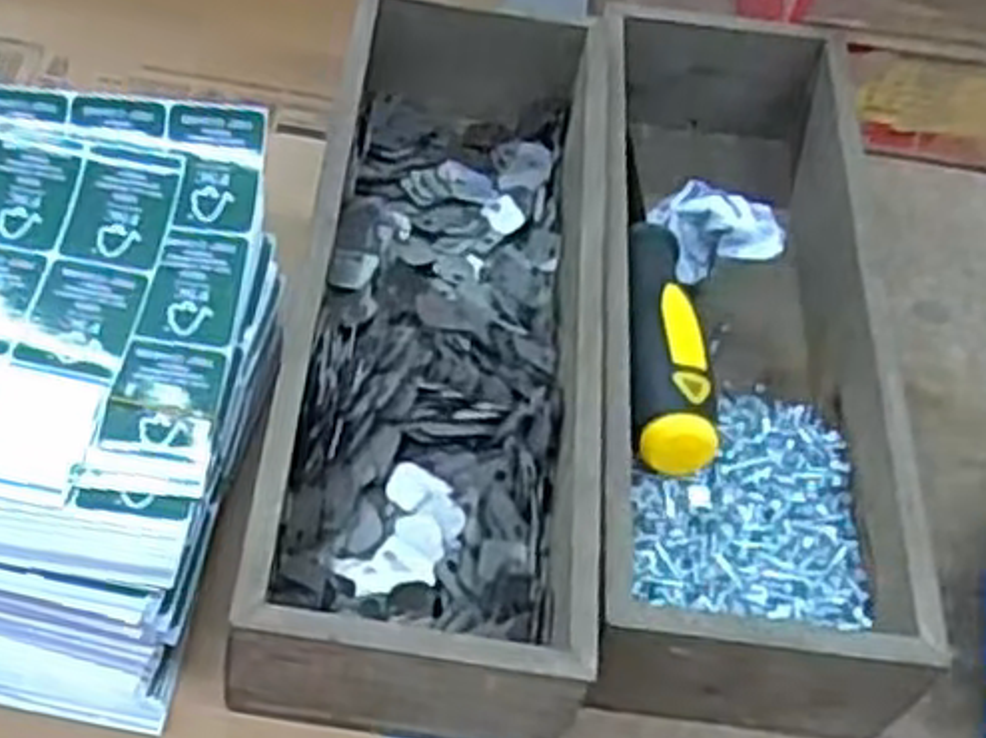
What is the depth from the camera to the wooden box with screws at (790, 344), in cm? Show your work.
Edges: (786, 25), (768, 729)
True size across the line of sight ≈ 25.8 cm
Size in the image = √((786 - 768)² + (729 - 25)²) = 704 px
Focal length ≈ 1310 px
Depth = focal length · true size / size in the image = 1310 · 25.8 / 704 = 48.0 cm
